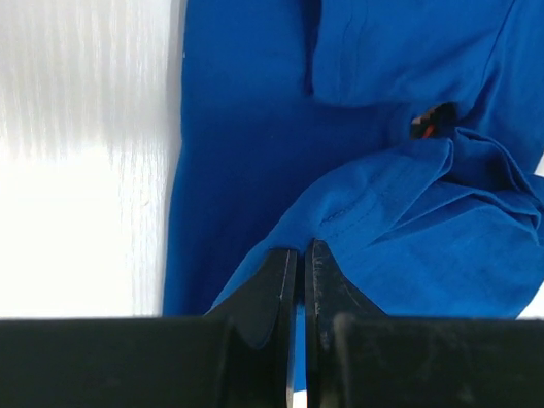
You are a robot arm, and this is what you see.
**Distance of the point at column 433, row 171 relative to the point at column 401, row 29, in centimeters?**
Approx. 6.4 cm

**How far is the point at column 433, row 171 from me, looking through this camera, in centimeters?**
Approx. 18.5 cm

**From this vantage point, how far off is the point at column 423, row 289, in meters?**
Approx. 0.240 m

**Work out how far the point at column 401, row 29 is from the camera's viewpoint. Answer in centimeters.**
Approx. 18.9 cm

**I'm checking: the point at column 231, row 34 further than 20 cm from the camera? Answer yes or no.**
No

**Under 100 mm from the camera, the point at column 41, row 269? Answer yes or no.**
No

